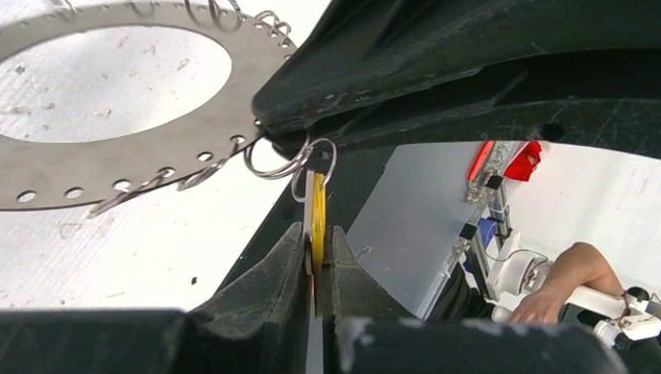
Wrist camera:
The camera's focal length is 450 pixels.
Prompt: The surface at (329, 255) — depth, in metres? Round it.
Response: Around 0.11 m.

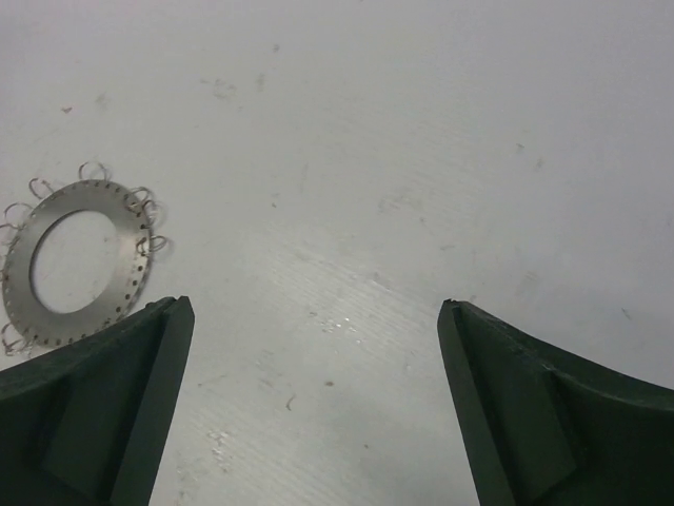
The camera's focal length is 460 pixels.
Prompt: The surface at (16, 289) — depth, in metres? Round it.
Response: Around 0.36 m.

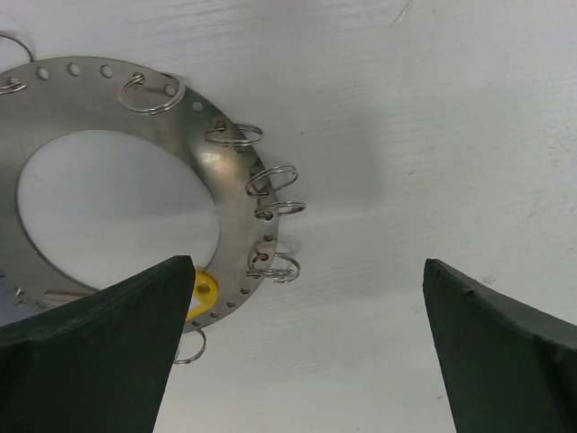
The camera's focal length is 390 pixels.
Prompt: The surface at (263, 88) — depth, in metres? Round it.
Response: Around 0.15 m.

